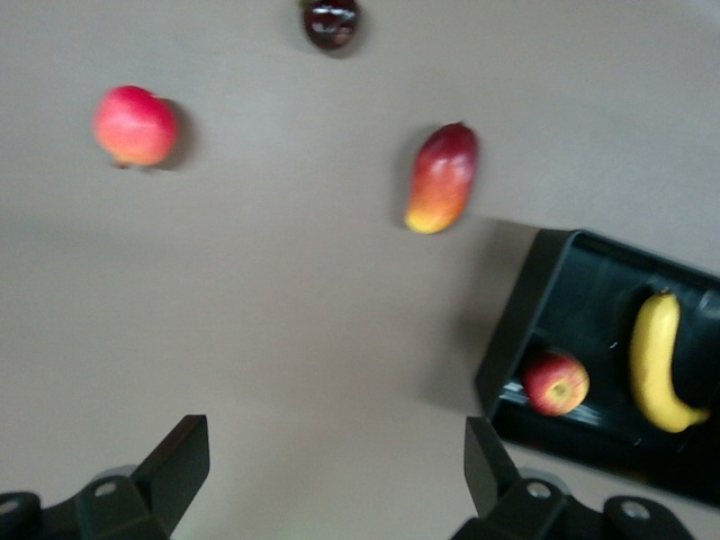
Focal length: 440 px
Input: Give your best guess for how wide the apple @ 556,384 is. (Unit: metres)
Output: 0.075 metres
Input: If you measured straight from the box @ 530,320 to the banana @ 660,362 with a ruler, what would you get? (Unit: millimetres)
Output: 196 millimetres
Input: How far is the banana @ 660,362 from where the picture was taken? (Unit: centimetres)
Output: 51.1 centimetres
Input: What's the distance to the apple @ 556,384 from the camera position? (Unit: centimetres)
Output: 49.0 centimetres
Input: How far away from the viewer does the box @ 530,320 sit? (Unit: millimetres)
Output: 453 millimetres
